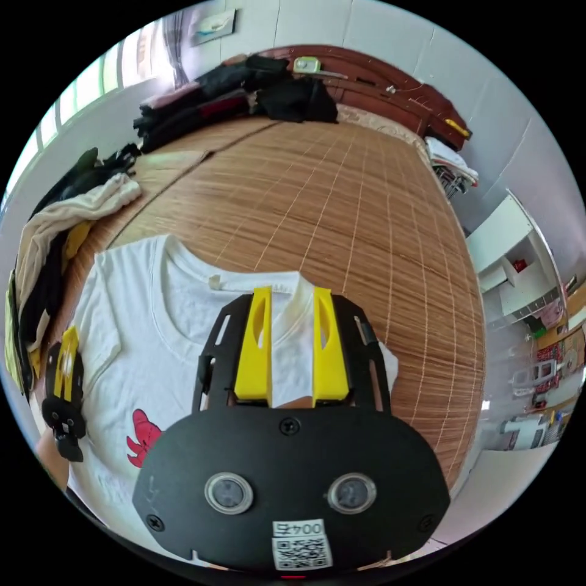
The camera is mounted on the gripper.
What distance is the surface at (237,220) from the camera at? 23.3cm
What distance is the surface at (369,351) from the camera at? 7.4cm
What distance is the surface at (405,368) from the camera at? 16.7cm
